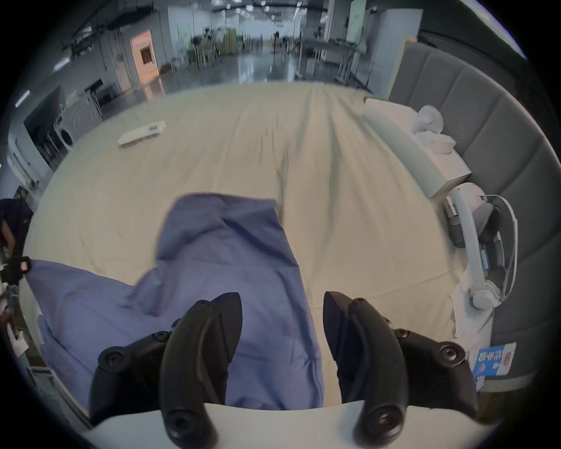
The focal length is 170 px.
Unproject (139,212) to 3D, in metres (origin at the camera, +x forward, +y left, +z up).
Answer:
(0.202, 0.223, 0.019)

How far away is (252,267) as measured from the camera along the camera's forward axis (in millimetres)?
177

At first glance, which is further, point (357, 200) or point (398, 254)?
point (357, 200)

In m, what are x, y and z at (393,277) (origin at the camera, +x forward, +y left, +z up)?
(0.175, -0.145, -0.068)

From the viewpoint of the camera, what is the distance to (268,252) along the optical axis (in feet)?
0.595

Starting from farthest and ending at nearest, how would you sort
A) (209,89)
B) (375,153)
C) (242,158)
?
(209,89)
(375,153)
(242,158)

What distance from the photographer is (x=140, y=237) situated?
0.605 feet

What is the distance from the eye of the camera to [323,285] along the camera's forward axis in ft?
0.560

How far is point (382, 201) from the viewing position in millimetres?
228

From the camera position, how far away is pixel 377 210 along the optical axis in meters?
0.219

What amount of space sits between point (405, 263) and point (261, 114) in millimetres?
410

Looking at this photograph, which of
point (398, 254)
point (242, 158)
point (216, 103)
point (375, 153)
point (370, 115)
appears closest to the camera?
point (398, 254)

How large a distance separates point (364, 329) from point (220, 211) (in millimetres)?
186

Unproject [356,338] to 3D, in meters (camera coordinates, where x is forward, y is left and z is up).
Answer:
(0.062, -0.036, -0.054)

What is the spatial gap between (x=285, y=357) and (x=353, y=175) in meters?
0.269

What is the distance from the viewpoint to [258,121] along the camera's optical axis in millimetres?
320

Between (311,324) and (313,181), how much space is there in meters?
0.188

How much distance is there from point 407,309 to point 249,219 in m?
0.232

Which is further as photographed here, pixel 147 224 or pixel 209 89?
pixel 209 89

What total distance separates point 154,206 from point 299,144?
26.7cm

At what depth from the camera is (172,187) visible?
0.744 feet

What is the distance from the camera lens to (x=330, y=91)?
0.466 metres

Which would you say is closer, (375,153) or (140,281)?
(140,281)
